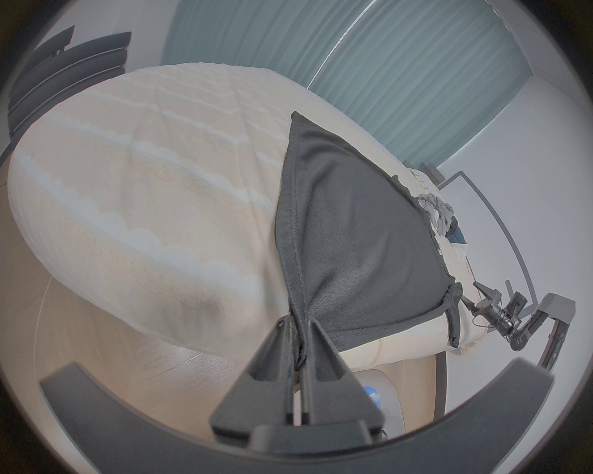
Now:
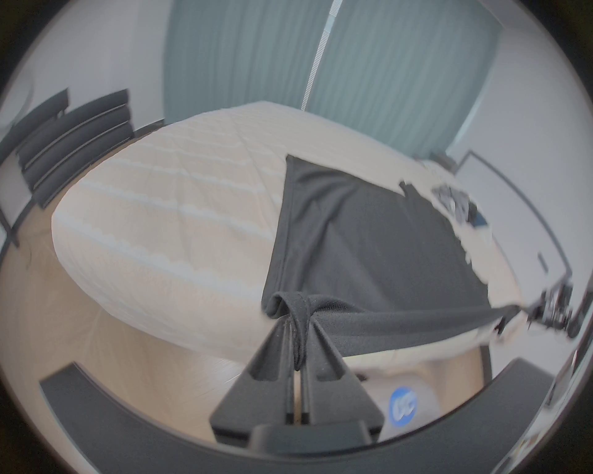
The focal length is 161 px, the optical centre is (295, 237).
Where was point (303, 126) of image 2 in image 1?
[304, 100]
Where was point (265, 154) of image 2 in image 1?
[258, 110]
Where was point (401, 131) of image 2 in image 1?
[399, 135]
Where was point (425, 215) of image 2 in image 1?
[415, 218]
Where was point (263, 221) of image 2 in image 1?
[239, 177]
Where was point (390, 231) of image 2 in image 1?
[385, 224]
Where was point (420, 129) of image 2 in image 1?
[418, 138]
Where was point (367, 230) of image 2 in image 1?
[363, 218]
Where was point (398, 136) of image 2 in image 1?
[394, 139]
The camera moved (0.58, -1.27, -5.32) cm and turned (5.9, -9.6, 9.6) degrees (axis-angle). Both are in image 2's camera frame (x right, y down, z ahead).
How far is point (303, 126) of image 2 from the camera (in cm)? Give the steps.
In image 1: (304, 100)
Lens distortion: too large to triangulate
Depth ≈ 63.1 cm
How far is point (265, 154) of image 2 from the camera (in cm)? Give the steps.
In image 1: (258, 110)
Lens distortion: too large to triangulate
Depth ≈ 33.6 cm
